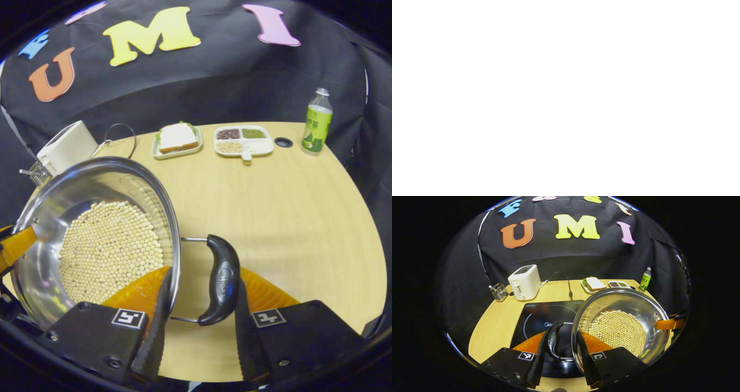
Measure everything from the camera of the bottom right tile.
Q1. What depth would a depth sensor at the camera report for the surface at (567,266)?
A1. around 64.0 centimeters

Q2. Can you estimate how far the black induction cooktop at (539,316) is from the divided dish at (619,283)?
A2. around 54.2 centimeters

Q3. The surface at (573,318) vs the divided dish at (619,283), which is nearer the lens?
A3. the surface at (573,318)

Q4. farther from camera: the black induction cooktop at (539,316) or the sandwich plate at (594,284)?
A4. the sandwich plate

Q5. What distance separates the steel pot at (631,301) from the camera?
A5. around 19.7 centimeters

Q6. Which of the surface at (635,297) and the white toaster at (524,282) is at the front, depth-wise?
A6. the surface at (635,297)

